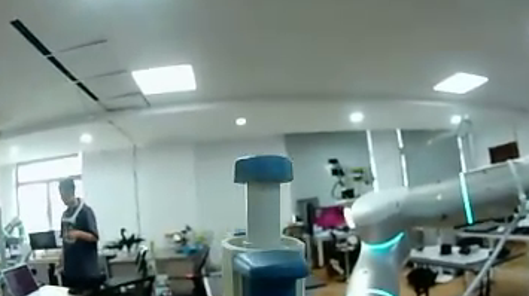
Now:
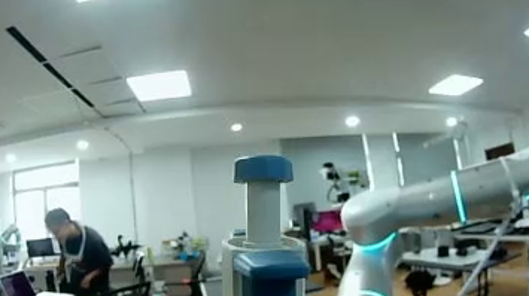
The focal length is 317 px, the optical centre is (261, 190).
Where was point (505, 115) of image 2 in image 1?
[510, 114]
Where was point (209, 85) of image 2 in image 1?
[213, 79]
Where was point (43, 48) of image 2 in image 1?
[48, 41]
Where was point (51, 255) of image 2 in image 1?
[53, 247]
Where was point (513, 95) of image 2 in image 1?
[517, 94]
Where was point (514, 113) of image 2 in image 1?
[519, 113]
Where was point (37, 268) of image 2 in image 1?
[40, 261]
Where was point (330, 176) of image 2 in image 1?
[334, 172]
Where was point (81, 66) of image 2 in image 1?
[85, 59]
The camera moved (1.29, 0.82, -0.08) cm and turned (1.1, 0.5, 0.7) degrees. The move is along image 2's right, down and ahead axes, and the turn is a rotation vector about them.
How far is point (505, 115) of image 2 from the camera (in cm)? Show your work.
Match in image 1: (510, 114)
Lens distortion: too large to triangulate
Estimated depth ≈ 449.1 cm
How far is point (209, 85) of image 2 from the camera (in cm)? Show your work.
Match in image 1: (213, 79)
Lens distortion: too large to triangulate
Estimated depth ≈ 327.0 cm
